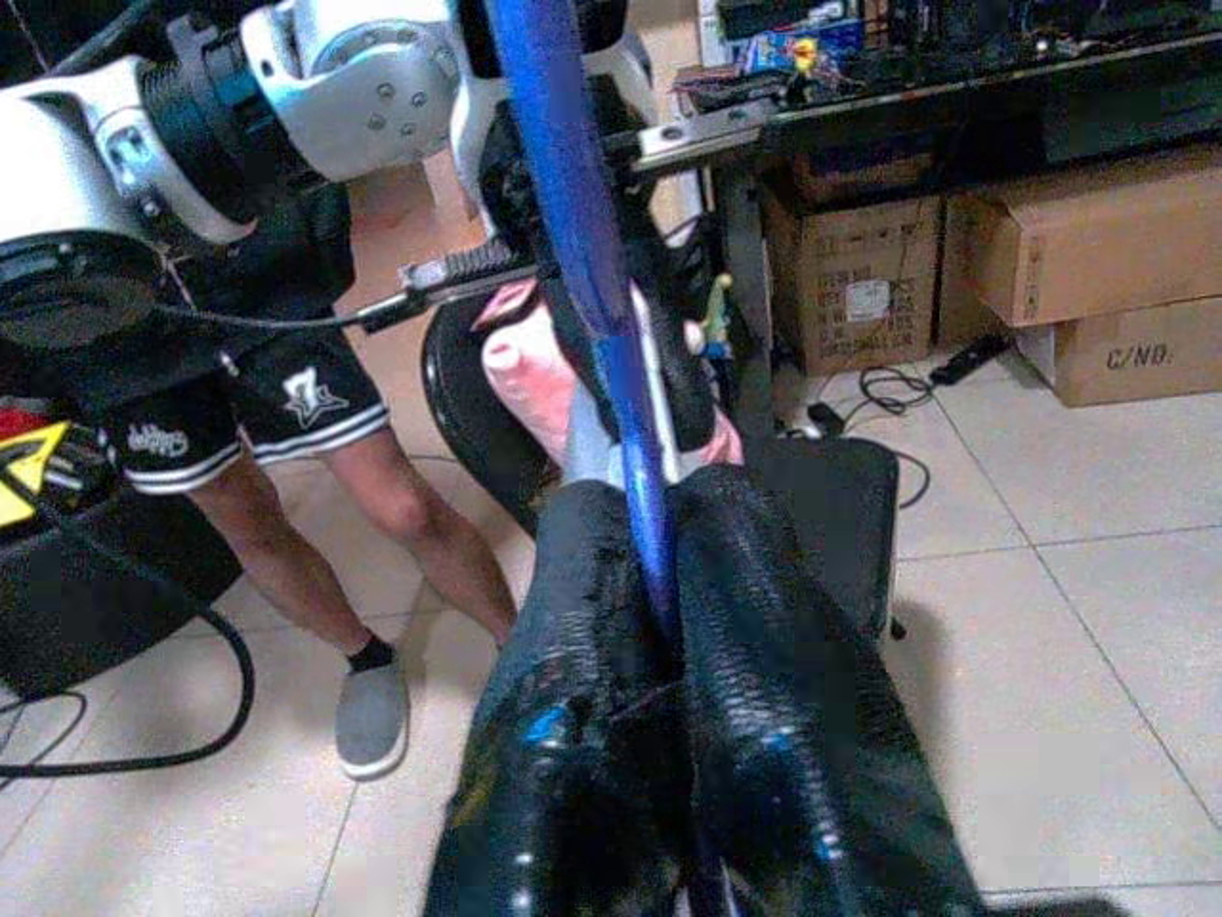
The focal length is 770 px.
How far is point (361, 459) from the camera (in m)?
0.956
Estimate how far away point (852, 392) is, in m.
1.695
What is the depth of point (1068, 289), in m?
1.305
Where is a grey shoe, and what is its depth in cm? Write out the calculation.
Location: (373, 709)
Opposite edges: (373, 669), (373, 778)
Apparent span = 778 - 669 = 109 px
Physical span ~ 16.9 cm
Depth = focal length * physical span / apparent span = 770 * 16.9 / 109 = 119.4 cm
